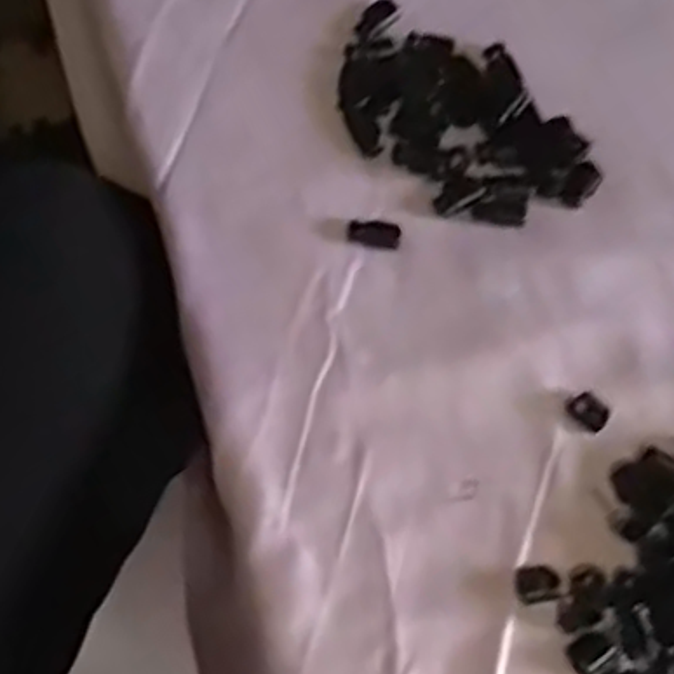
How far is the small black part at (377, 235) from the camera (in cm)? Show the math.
Edge pixels: (346, 230), (401, 239)
Physical span ≈ 2.3 cm
Span in the image = √((401 − 346)² + (239 − 230)²) = 56 px
Focal length ≈ 1060 px
Depth = focal length × physical span ÷ span in the image = 1060 × 2.3 ÷ 56 = 43.5 cm
